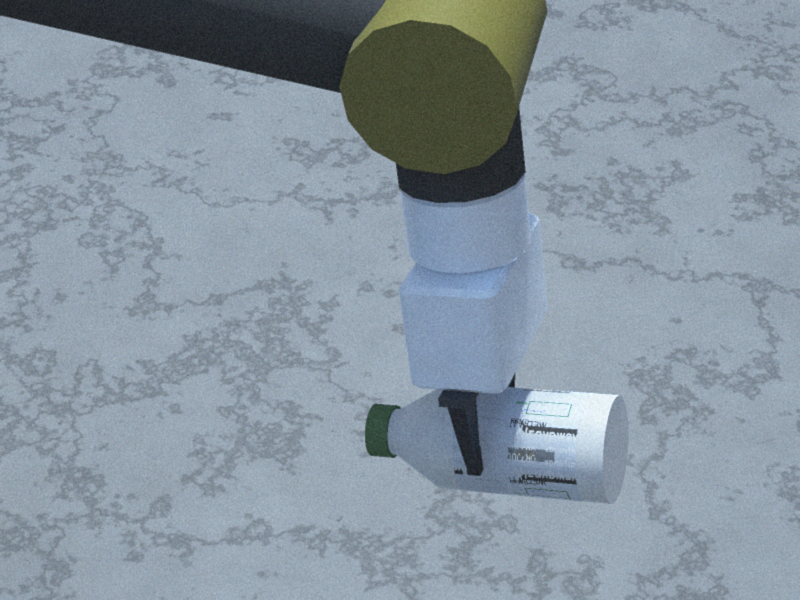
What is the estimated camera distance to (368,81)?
934 mm

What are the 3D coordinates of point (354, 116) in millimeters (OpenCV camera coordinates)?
(-22, -90, 948)

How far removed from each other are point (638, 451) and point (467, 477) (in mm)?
313

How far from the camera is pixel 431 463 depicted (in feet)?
3.492

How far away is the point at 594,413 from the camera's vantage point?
3.407 ft

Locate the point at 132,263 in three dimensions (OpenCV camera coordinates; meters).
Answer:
(-0.206, -0.028, 1.489)

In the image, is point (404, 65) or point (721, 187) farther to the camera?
point (721, 187)

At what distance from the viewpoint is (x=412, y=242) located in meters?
1.005

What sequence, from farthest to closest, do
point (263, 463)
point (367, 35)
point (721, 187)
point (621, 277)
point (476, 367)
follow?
1. point (721, 187)
2. point (621, 277)
3. point (263, 463)
4. point (476, 367)
5. point (367, 35)

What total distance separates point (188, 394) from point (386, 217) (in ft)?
0.841

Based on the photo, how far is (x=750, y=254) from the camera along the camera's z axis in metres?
1.524

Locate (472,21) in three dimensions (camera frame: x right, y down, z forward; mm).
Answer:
(34, -132, 915)

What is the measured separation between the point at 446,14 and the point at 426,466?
0.905 ft

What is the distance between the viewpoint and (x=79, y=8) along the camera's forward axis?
94.3cm

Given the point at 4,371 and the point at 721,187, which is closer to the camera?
the point at 4,371

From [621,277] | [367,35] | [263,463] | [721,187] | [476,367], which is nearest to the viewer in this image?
[367,35]

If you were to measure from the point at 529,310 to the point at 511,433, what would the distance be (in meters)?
0.068

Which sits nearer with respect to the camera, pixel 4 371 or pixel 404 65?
pixel 404 65

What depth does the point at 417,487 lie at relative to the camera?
131.3cm

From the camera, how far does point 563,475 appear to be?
103.9 cm

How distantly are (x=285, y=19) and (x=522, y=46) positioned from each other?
116 mm

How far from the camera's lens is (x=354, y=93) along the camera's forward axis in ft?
3.083

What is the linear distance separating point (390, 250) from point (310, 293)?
0.082 m
